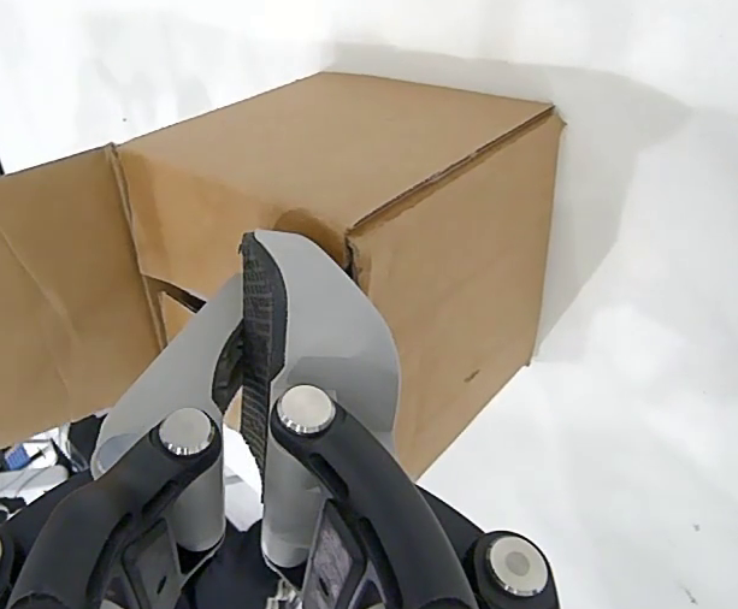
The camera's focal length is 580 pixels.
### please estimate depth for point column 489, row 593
74 mm

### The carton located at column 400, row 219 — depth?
110 mm

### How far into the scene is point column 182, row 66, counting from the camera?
233 mm

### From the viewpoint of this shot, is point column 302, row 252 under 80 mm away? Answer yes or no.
no

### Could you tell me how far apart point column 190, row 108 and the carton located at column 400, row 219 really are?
176 mm

